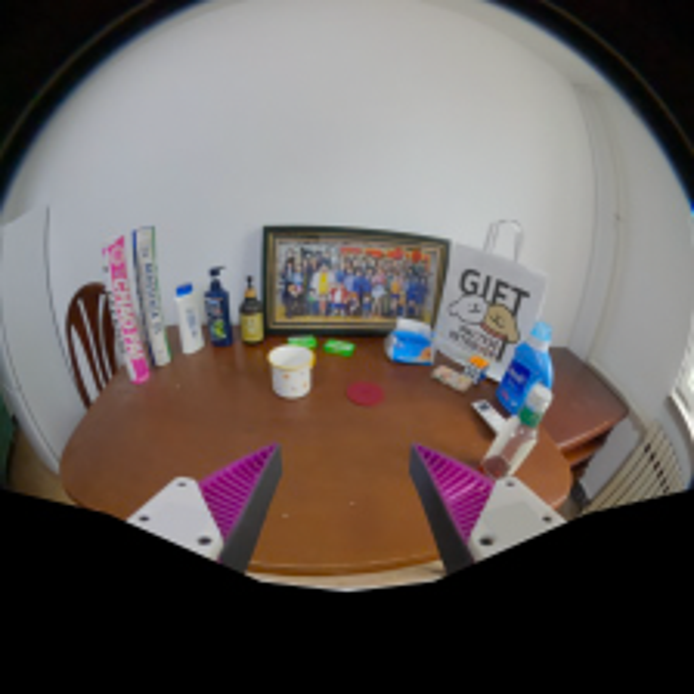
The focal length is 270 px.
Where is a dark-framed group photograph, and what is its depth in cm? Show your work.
Pixel: (320, 280)
Edge pixels: (356, 230), (356, 333)
Apparent span = 333 − 230 = 103 px
Physical span ≈ 32.6 cm
Distance from the camera = focal length × physical span ÷ apparent span = 270 × 32.6 ÷ 103 = 85.5 cm
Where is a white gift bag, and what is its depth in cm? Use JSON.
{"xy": [494, 302], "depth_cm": 65.4}
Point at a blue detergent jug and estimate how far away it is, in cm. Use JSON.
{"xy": [531, 364], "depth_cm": 52.0}
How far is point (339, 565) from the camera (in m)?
0.277
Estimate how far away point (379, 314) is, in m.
0.877
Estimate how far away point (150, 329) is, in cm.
57.4
